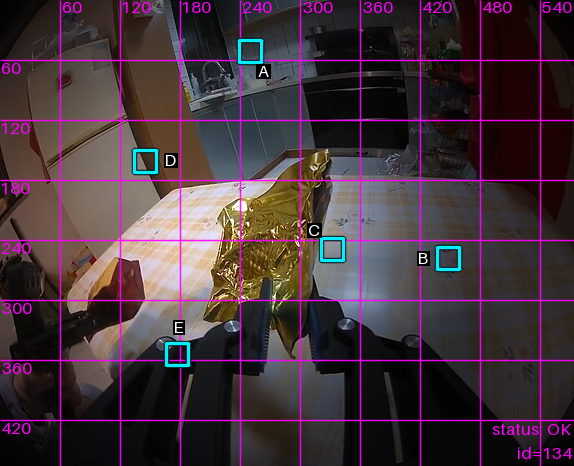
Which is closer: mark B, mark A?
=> Mark B
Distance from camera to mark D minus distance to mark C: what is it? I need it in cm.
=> 58.6 cm
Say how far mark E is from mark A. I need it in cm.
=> 303.4 cm
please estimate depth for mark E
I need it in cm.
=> 6.5 cm
